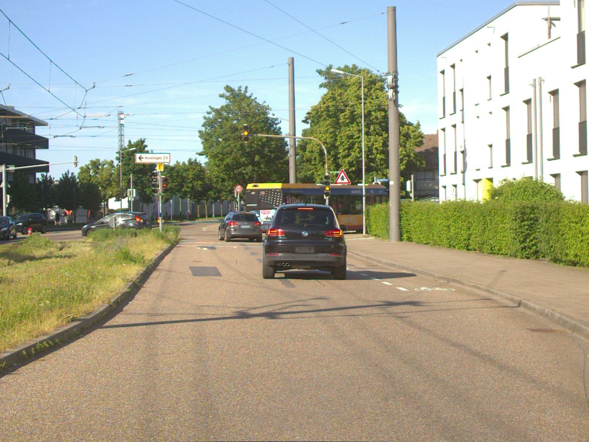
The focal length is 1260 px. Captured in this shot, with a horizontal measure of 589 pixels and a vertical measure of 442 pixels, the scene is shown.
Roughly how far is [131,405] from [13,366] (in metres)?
2.32

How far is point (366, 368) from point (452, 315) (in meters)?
6.78

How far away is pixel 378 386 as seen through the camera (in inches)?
429

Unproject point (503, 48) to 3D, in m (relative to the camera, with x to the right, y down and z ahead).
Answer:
(8.62, -7.08, 52.09)

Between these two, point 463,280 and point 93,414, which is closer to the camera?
point 93,414

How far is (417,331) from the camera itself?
16045mm

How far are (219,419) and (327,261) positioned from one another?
1778cm

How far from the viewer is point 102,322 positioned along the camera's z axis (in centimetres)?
1597

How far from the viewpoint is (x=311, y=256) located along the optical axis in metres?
26.6

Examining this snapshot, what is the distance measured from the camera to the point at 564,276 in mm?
25839

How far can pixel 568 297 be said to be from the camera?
820 inches

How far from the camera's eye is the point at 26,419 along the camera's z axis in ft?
29.1

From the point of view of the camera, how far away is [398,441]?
27.4 feet

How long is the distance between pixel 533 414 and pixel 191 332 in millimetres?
6559

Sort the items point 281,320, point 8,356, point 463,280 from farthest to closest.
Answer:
point 463,280, point 281,320, point 8,356

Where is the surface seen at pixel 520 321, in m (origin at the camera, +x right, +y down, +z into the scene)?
(3.18, 1.39, 17.78)

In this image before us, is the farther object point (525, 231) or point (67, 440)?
point (525, 231)

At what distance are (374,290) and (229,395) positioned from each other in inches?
548

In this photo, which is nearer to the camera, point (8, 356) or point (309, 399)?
point (309, 399)

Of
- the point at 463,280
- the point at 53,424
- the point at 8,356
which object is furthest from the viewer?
the point at 463,280

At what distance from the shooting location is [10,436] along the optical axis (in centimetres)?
824

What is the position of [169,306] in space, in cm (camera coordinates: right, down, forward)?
(-190, 129, 1918)

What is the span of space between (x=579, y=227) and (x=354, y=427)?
21.6 metres
